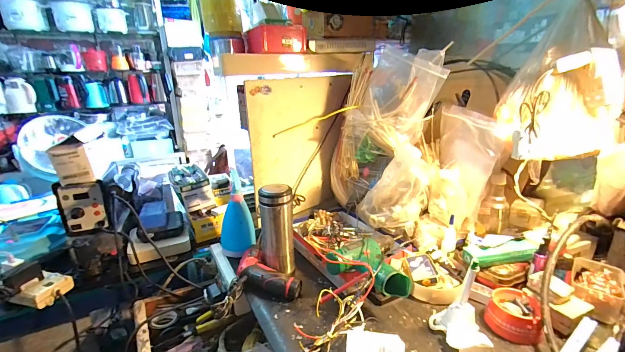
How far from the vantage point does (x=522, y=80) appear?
0.646 m

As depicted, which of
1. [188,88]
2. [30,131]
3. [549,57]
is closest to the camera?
[549,57]

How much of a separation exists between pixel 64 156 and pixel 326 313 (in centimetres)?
62.2

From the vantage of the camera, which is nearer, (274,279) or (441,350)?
(441,350)

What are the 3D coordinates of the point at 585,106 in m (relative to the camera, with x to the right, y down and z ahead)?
(0.531, -0.135, 0.597)

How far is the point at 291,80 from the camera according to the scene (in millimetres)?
809

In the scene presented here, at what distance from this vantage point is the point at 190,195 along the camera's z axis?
0.805 m

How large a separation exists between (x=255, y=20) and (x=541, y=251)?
88.2 cm

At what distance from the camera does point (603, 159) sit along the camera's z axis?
563 mm

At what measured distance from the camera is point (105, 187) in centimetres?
71.1

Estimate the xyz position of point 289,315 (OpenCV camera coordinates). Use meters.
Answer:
(-0.043, 0.260, 0.576)

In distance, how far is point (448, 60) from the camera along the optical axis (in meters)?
0.960

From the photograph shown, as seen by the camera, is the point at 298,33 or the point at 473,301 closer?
the point at 473,301

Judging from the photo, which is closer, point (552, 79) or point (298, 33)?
point (552, 79)

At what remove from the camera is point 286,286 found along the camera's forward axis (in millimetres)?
598

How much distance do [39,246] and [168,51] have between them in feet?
7.354

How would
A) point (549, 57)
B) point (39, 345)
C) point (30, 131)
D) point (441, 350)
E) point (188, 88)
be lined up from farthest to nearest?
point (188, 88), point (30, 131), point (39, 345), point (549, 57), point (441, 350)

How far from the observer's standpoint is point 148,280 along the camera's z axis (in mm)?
729

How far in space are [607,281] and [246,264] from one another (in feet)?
2.229

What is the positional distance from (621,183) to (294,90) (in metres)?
0.719

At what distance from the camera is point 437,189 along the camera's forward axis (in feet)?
2.427

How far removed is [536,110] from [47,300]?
40.04 inches

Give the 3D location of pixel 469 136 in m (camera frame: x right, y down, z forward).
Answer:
(0.367, -0.092, 0.719)
